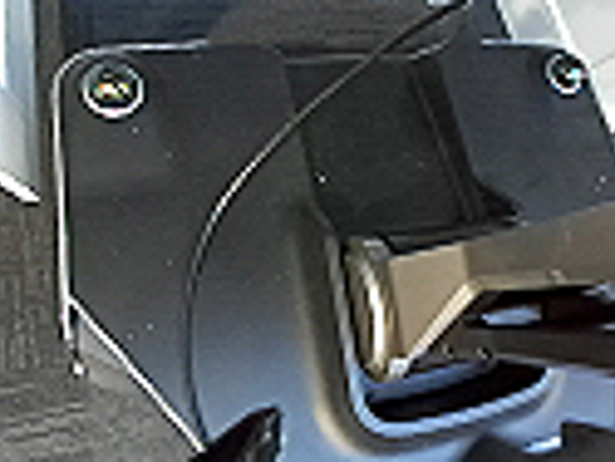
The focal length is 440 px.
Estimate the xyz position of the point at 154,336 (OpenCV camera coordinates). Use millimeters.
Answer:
(-128, 90, 378)

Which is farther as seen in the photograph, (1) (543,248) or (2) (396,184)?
(2) (396,184)

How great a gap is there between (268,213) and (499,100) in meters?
0.331

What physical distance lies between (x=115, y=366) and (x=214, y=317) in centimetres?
9.4

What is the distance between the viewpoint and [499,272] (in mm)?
227

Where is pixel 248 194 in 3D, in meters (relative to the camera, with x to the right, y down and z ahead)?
(-0.057, -0.036, 0.433)

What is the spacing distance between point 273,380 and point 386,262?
148 millimetres

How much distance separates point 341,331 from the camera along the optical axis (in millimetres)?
374

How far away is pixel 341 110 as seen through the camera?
53.1cm

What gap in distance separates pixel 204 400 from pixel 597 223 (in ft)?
1.048

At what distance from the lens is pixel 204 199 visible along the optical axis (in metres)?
0.423

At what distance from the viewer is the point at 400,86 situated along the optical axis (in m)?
0.566

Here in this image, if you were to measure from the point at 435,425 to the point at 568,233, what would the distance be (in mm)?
258

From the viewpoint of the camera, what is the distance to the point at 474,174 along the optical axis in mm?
499

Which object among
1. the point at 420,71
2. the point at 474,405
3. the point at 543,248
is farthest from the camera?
the point at 420,71

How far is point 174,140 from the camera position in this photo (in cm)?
43.4

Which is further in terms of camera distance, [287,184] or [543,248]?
[287,184]

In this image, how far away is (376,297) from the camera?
333 mm

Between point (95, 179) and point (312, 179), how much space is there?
20.7 centimetres

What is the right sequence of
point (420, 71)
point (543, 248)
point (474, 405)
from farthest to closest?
1. point (420, 71)
2. point (474, 405)
3. point (543, 248)

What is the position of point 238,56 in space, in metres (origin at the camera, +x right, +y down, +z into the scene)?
(-0.073, -0.186, 0.480)

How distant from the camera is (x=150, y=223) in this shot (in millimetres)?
405
